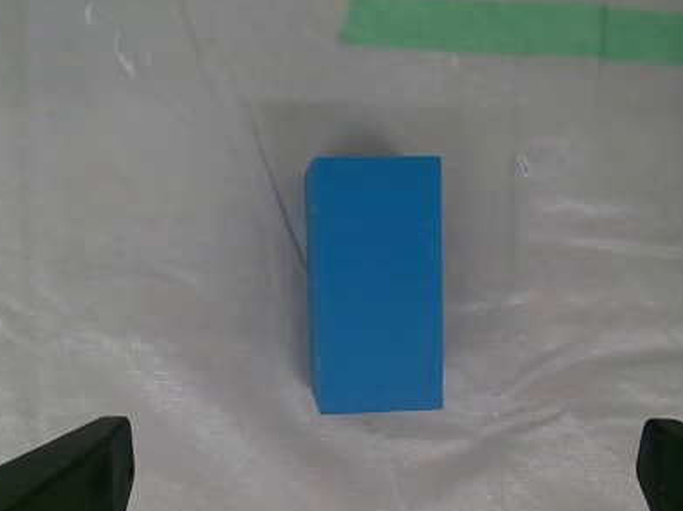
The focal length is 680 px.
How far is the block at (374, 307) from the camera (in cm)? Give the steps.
Actual size ~ 7.8 cm
Edges: (373, 157), (376, 410)
Apparent size = sqrt((376 - 373)**2 + (410 - 157)**2) = 253 px
Distance = focal length * actual size / apparent size = 680 * 7.8 / 253 = 21.0 cm
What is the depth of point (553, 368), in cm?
25.8
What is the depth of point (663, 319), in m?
0.260
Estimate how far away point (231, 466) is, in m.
0.249
